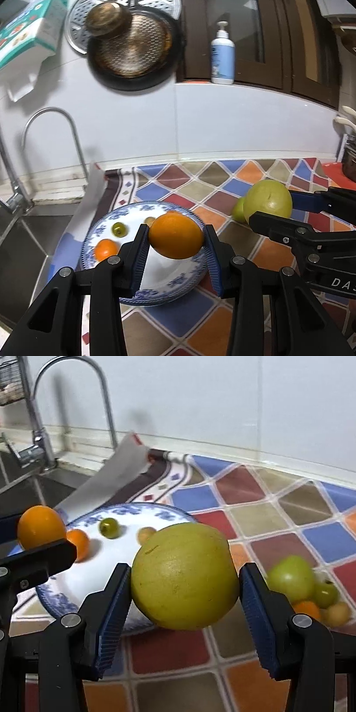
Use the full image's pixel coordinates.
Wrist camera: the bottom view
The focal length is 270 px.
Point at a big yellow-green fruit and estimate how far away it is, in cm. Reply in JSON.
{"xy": [185, 582], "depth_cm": 9.9}
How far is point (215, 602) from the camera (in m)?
0.10
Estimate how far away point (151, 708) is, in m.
0.16
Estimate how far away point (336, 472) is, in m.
0.36
